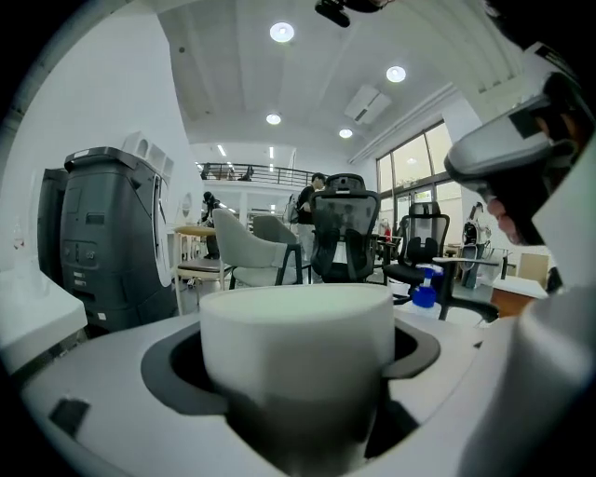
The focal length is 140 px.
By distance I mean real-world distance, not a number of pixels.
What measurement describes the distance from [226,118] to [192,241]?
5273 millimetres

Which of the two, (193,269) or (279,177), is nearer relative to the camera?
(193,269)

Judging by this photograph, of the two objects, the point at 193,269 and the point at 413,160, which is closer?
the point at 193,269

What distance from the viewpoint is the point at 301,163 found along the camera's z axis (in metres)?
5.668

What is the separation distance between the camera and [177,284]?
77.2 centimetres

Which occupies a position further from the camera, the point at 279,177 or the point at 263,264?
the point at 279,177

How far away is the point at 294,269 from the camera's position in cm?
81.9

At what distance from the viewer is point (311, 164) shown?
5.693 meters

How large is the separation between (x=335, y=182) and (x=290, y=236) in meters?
0.518

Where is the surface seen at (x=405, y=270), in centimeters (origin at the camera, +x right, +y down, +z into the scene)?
(93.6, 27.3, 105.3)

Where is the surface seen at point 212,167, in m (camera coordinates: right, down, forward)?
(-3.939, -3.315, 5.445)

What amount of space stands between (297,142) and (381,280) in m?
5.916

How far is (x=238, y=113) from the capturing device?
430.6cm

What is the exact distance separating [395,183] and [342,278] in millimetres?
5325

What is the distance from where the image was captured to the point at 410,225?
4.362 feet

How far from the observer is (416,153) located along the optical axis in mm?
3470

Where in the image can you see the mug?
(298, 340)

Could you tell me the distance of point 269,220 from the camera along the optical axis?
1.022m
